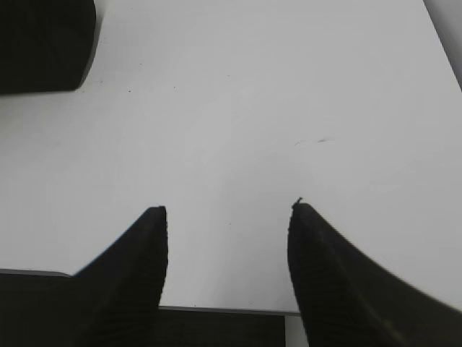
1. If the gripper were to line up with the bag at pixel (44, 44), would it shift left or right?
Left.
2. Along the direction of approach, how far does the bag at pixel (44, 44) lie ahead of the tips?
Around 302 mm.
